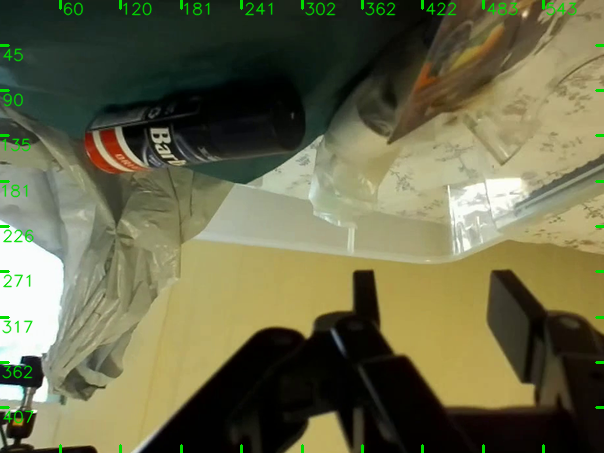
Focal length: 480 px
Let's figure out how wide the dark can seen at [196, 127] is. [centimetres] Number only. 3.7
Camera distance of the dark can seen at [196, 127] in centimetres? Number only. 24.0
